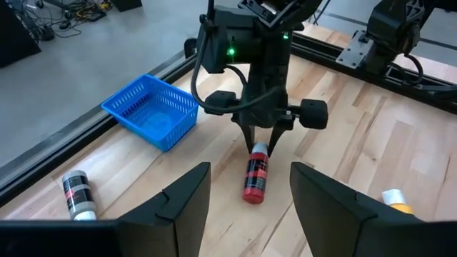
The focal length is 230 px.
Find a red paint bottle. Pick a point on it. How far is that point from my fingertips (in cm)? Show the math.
Where the fingertips would meet: pixel (252, 171), depth ≈ 11.0 cm
Red paint bottle: pixel (256, 179), depth ≈ 35.0 cm
Forward = object depth − fingertip depth = 35.0 − 11.0 = 24.0 cm
Right of the fingertips ≈ 2.9 cm
Down from the fingertips ≈ 5.5 cm
Total distance = √(forward² + right² + down²) = √(24.0² + 2.9² + 5.5²) = 24.8 cm
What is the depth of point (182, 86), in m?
0.535
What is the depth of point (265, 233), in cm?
32.8
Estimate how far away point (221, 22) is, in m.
0.260
